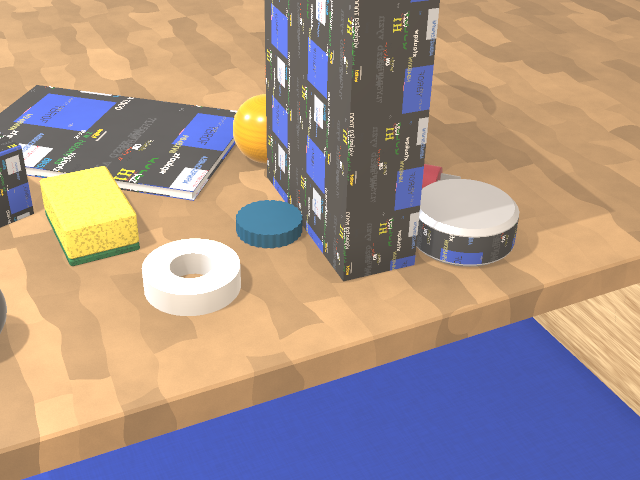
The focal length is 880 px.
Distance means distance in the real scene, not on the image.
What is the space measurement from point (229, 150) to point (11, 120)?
0.220 metres

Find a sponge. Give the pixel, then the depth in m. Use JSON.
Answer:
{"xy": [89, 215], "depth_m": 0.674}

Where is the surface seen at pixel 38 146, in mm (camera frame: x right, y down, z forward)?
(-262, -87, 819)

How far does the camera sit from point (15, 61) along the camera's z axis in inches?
39.82

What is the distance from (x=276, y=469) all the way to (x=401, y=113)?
38.34 inches

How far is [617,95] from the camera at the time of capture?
96.5 cm

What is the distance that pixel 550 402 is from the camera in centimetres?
159.6

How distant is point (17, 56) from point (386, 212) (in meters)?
0.582

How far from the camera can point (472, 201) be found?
702 millimetres

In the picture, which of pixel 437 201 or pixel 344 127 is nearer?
pixel 344 127

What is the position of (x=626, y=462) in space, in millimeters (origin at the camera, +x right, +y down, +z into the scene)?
(514, 373, 1480)

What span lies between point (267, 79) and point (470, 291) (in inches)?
9.72

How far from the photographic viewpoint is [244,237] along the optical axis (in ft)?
2.318

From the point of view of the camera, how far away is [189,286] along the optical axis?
2.059 ft

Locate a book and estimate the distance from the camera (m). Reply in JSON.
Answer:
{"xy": [120, 138], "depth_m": 0.836}

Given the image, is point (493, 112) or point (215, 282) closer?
point (215, 282)

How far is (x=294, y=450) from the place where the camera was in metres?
1.488

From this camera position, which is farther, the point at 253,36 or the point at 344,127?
the point at 253,36

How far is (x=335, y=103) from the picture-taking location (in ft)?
2.004
